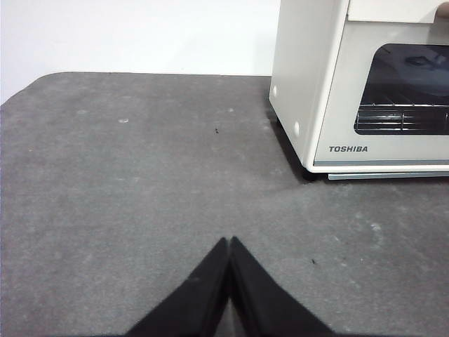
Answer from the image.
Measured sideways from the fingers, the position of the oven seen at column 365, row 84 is 12.4 cm right.
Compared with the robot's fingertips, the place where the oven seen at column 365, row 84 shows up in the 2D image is higher.
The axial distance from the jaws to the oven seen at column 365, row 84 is 19.8 cm.
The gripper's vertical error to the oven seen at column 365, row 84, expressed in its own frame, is 4.0 cm up.
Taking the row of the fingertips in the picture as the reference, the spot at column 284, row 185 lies above it.
